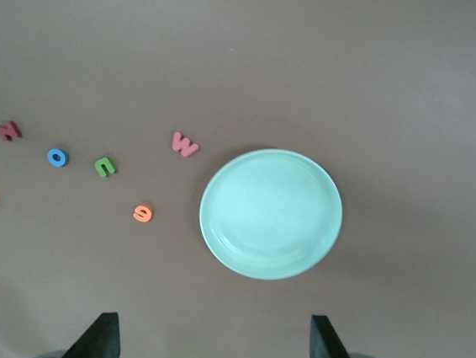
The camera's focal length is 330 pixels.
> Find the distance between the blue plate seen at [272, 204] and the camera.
469 mm
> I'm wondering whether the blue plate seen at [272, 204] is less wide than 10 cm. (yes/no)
no
